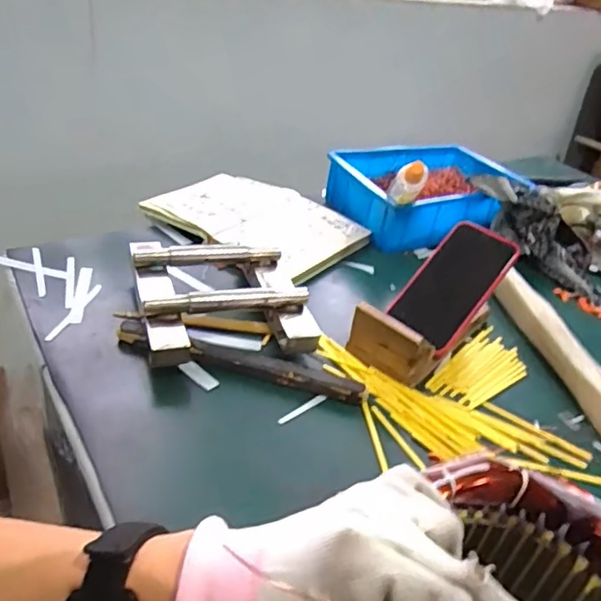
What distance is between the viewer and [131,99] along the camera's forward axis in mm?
1796

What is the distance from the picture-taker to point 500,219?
0.869 meters

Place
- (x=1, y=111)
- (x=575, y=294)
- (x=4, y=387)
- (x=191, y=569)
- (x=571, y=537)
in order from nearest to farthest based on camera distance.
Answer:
(x=191, y=569) → (x=571, y=537) → (x=575, y=294) → (x=4, y=387) → (x=1, y=111)

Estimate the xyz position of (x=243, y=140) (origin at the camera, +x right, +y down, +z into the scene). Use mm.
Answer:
(-217, -607, 2111)

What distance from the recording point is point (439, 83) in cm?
205.2

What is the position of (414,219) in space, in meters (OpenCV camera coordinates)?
(0.160, -0.118, 0.815)

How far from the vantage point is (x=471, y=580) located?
23.1 centimetres

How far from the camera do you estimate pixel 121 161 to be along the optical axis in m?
1.948

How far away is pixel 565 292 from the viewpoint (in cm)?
80.7

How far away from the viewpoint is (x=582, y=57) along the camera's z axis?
1877 millimetres

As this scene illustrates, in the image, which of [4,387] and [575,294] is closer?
[575,294]

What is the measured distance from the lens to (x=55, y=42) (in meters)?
1.411

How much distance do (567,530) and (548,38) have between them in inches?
76.68

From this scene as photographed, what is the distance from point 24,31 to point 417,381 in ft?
4.398

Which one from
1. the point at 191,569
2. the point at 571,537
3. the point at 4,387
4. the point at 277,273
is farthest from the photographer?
the point at 4,387

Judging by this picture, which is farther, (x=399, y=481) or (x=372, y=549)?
(x=399, y=481)

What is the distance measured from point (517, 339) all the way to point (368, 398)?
8.90 inches

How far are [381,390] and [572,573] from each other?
0.294 metres

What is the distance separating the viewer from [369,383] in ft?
1.968

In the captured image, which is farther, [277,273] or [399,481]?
[277,273]

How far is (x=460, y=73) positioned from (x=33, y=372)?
1.723m

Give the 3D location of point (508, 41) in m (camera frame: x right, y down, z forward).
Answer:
(0.685, -0.863, 1.897)

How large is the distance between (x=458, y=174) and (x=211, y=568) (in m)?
0.814
